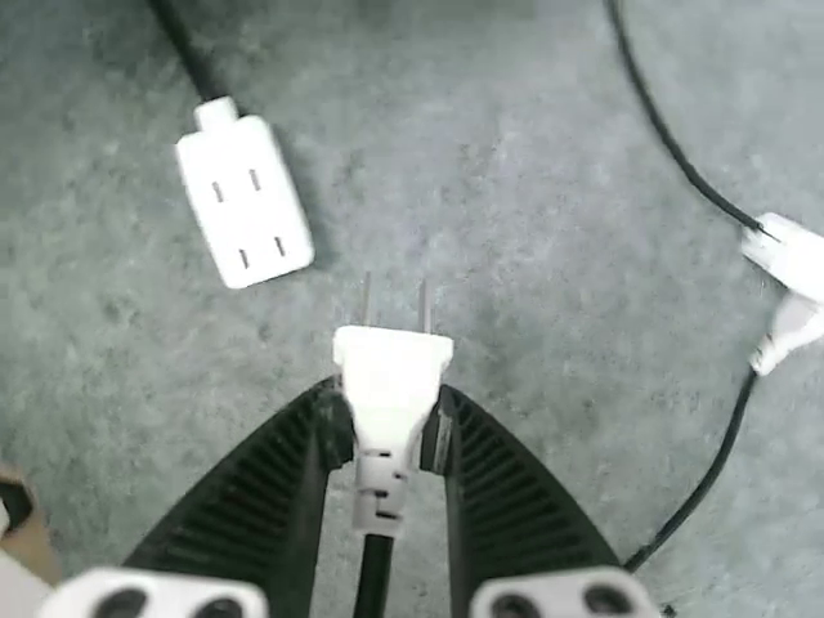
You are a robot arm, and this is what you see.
[request] A hand sweeping in sideways from the right side of the frame would come level with which one first, the white plastic two-prong plug or the white outlet socket block @ (245, 206)?
[reply] the white plastic two-prong plug
[request] If a robot sorting these two by position mixed up its rule and ordered them right-to-left instead of left-to-right, which comes first, the white outlet socket block @ (245, 206) or the white plastic two-prong plug?
[reply] the white plastic two-prong plug
[request] First claim: the white outlet socket block @ (245, 206) is closer to the camera than the white plastic two-prong plug. Second claim: the white plastic two-prong plug is closer to the camera than the white outlet socket block @ (245, 206). Which should be rejected, the first claim or the second claim?
[reply] the first claim
[request] Someone ordered these by distance from the lens, farthest first: the white outlet socket block @ (245, 206), then the white plastic two-prong plug. Is that correct or wrong?
[reply] correct
